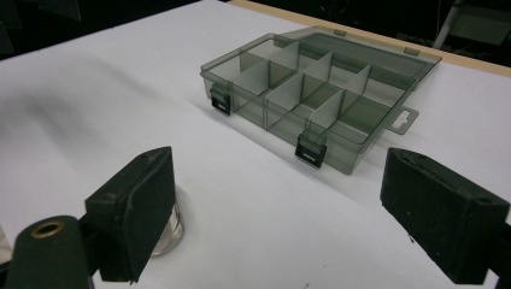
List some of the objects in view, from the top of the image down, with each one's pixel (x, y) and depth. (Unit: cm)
- clear plastic compartment box: [328, 94], 27.9 cm
- clear glass cup: [174, 230], 18.7 cm

